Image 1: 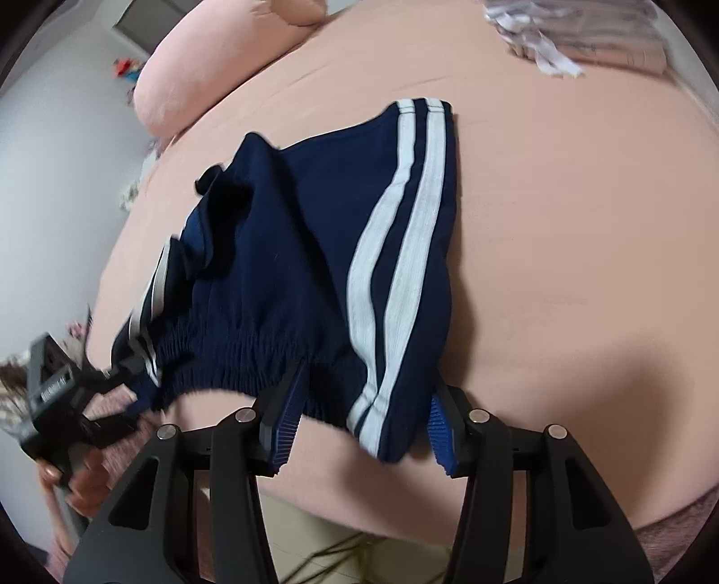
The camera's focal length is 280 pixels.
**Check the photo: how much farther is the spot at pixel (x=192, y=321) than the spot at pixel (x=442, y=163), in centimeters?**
Approx. 5.8 centimetres

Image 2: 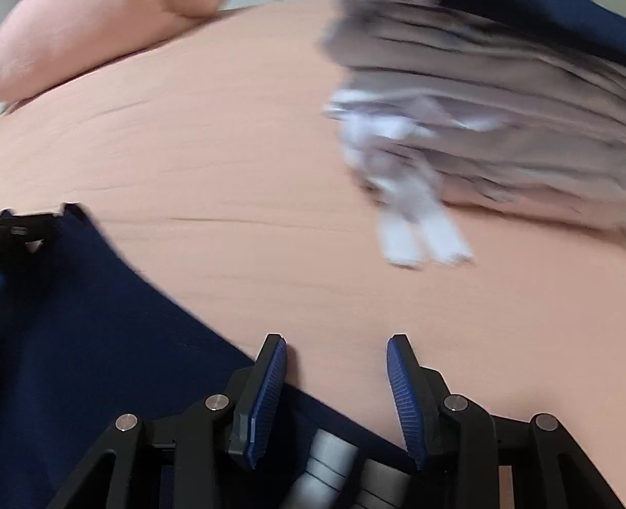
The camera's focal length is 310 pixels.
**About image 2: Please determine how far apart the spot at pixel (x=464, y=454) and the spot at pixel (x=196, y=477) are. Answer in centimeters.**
Approx. 5.5 centimetres

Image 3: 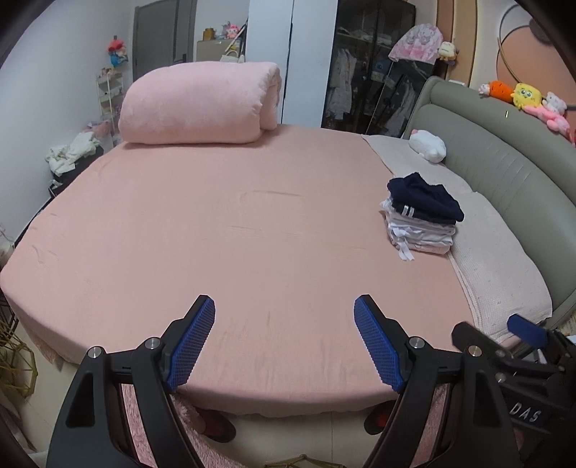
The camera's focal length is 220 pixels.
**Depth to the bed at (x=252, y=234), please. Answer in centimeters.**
Approx. 52.3 centimetres

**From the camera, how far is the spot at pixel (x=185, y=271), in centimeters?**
Approx. 42.6 centimetres

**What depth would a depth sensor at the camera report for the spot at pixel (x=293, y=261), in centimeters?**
Approx. 47.0 centimetres

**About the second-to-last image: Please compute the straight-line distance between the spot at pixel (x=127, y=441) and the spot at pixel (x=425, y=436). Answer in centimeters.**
Approx. 7.1 centimetres

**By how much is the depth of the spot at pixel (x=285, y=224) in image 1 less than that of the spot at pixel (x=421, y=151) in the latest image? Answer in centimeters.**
83.6 centimetres

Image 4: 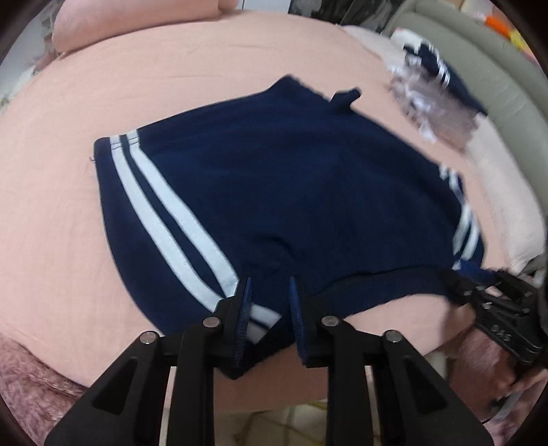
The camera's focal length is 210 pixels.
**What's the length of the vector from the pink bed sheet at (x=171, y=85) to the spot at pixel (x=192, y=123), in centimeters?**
Approx. 13.0 centimetres

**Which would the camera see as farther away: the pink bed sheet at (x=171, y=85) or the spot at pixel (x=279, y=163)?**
The pink bed sheet at (x=171, y=85)

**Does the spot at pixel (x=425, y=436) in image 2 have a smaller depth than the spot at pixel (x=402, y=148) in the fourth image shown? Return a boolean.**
True

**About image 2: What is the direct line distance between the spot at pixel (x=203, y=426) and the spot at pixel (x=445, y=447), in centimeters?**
Approx. 5.6 centimetres

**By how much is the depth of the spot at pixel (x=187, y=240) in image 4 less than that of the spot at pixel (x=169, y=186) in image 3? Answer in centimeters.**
52.3 centimetres

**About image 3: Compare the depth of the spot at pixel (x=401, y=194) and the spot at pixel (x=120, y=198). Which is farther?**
The spot at pixel (x=120, y=198)

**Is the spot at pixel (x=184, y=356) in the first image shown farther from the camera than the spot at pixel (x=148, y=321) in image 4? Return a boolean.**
True

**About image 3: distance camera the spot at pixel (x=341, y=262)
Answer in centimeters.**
Approx. 47.8 centimetres

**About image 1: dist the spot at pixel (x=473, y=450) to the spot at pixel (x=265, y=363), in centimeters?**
Approx. 12.1 centimetres

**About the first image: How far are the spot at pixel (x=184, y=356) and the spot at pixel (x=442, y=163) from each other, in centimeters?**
Approx. 23.0 centimetres

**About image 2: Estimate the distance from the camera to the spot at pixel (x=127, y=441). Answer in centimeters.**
Approx. 5.5 centimetres

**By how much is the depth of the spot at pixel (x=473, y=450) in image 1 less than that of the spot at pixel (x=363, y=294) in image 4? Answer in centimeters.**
7.8 centimetres

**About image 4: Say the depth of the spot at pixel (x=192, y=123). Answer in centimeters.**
Approx. 18.5 centimetres

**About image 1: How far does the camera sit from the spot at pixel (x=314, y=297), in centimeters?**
Approx. 14.4 centimetres

